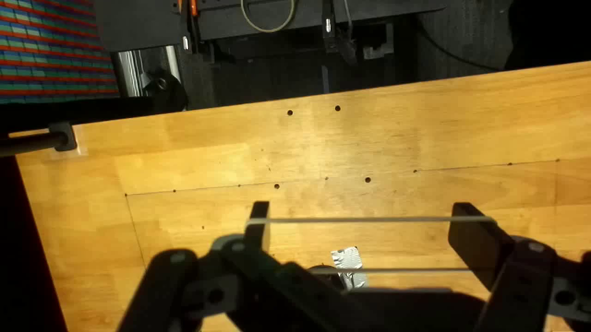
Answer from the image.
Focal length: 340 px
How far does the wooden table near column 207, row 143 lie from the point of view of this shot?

60.2 centimeters

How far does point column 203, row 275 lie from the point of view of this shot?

10.9 centimeters

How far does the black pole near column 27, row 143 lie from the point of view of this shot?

57.1 centimeters

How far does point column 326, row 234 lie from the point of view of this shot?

61.4 centimeters

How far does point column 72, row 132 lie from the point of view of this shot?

63.6 centimeters

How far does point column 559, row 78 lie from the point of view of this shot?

49.1 centimeters

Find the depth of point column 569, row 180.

52.4 centimeters

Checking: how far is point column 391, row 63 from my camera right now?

125.3 centimeters

